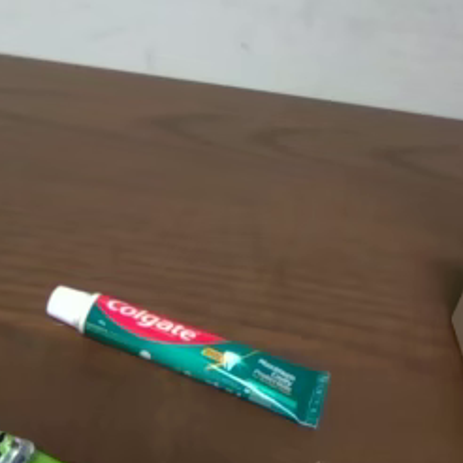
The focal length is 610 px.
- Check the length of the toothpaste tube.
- 5.7 inches
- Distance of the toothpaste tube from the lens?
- 11.6 inches
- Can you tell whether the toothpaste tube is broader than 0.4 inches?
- yes
